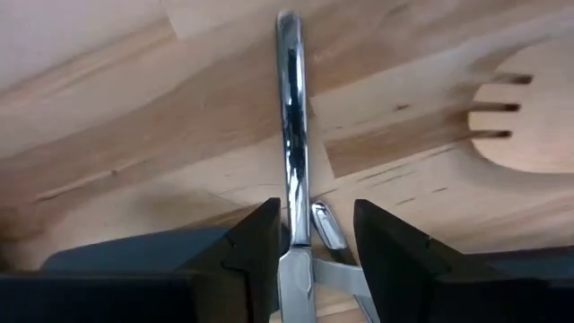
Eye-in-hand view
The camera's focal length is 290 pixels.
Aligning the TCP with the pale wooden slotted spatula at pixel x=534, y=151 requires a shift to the right.
